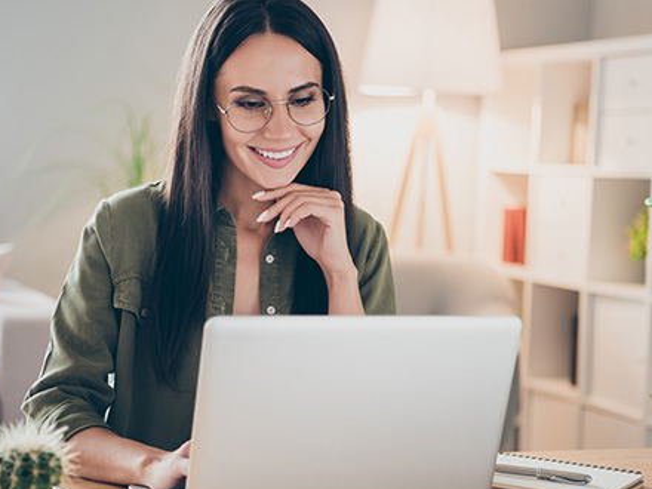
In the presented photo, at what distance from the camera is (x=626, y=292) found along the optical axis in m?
3.38

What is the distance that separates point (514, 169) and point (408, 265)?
167 centimetres

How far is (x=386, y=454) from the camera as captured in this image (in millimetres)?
1024

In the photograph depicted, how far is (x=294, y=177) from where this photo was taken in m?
1.58

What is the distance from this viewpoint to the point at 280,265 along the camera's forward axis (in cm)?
164

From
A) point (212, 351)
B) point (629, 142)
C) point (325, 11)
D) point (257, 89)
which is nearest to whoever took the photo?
point (212, 351)

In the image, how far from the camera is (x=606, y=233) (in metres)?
3.57

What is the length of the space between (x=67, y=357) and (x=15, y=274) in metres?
2.37

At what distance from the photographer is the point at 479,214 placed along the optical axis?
13.9 ft

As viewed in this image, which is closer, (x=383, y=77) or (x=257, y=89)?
(x=257, y=89)

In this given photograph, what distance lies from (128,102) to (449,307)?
1.84 m

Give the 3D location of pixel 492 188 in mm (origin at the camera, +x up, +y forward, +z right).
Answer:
(215, 4163, 646)

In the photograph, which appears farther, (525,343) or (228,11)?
(525,343)

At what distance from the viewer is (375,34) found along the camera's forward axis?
3.78 metres

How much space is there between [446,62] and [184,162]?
88.5 inches

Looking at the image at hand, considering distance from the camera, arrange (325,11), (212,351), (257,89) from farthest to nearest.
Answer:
(325,11)
(257,89)
(212,351)

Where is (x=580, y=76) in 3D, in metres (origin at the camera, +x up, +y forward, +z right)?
(0.60, 3.84, 0.90)

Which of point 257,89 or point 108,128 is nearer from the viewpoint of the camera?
point 257,89

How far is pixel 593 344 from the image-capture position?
3587mm

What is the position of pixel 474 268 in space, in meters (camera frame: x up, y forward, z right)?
(-0.05, 2.39, 0.33)

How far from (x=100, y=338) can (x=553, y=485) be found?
62cm

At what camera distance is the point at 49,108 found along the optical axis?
12.0 ft

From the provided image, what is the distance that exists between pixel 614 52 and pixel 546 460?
7.80 feet
